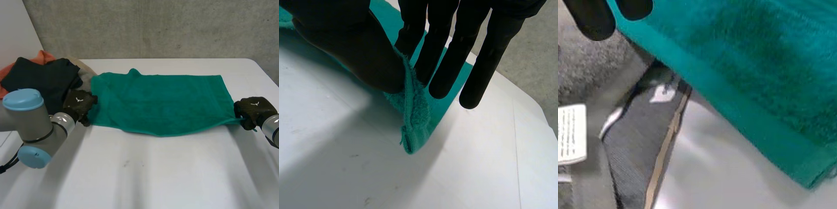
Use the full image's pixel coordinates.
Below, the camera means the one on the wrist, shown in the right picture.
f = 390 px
range the point at (x=587, y=98) to the white label located at (x=561, y=136) (centimetres): 4.2
the point at (x=696, y=131) to the point at (x=559, y=126) straight line (centimetres): 7.1
3D distance between the point at (x=572, y=110) and the point at (x=638, y=178) (centimetres): 5.3
the white label located at (x=561, y=136) camera depth (centimetres): 20.0
range the point at (x=559, y=122) to the point at (x=616, y=144) (centimetres): 3.4
the point at (x=696, y=131) observed depth (centimetres): 21.0
viewer distance to the point at (x=638, y=178) (centimetres): 20.0
